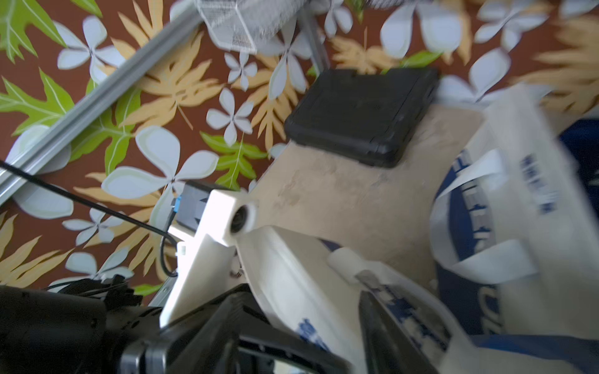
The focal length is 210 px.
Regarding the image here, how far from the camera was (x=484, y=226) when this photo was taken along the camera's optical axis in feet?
0.75

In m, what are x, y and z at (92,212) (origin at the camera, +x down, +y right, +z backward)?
(0.054, -0.459, -0.468)

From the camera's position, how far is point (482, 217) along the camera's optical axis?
23.3cm

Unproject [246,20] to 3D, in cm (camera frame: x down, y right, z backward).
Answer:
(-28.6, -9.6, -38.7)

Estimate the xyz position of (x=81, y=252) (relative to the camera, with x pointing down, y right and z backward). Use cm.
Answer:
(14.1, -49.5, -47.7)

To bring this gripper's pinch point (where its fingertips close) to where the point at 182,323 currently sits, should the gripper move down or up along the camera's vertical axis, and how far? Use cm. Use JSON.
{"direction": "down", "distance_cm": 2.7}

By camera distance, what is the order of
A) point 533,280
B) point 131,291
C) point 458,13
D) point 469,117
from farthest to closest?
point 469,117, point 458,13, point 131,291, point 533,280

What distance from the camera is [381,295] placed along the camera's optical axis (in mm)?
154

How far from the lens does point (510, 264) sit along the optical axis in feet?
0.55

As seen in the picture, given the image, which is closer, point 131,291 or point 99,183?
point 131,291

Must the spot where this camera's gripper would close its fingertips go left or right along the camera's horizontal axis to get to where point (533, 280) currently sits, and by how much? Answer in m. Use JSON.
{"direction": "right", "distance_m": 0.172}

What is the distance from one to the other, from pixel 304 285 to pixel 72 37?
54.9 centimetres

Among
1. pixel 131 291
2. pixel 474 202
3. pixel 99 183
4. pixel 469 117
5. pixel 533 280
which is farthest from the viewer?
pixel 469 117

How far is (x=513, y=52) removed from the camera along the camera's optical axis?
16.37 inches

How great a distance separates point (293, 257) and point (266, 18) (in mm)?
453

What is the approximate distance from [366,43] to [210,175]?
58.0cm

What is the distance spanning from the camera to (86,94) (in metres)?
0.40

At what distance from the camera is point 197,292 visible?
14.4 centimetres

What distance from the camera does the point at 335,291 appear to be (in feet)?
0.45

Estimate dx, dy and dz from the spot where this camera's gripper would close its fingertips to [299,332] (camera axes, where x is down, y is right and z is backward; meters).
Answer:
(0.029, 0.000, -0.027)

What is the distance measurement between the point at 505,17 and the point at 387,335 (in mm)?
585

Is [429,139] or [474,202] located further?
[429,139]

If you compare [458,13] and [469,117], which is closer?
[458,13]

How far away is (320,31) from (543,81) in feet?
1.84

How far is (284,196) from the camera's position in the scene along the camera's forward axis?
0.62m

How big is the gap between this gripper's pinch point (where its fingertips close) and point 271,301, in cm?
4.5

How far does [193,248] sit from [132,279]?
624 millimetres
